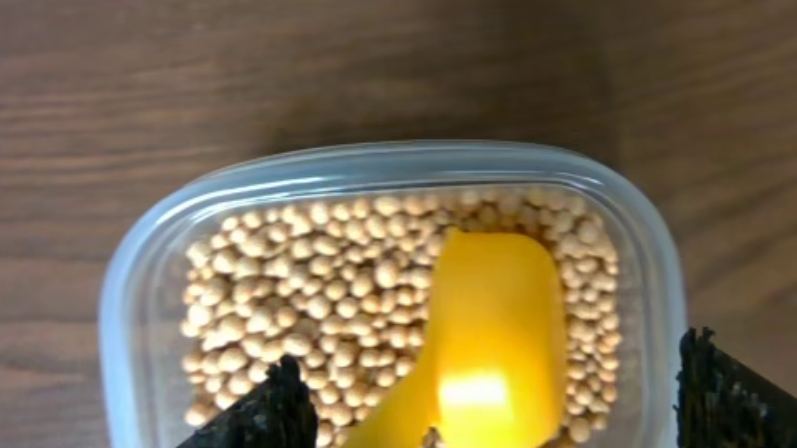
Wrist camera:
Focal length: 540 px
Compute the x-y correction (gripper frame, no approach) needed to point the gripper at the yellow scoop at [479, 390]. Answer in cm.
Right: 0.1 centimeters, down: 3.4 centimeters.
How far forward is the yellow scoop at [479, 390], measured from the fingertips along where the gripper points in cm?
Approximately 4.1 centimeters.
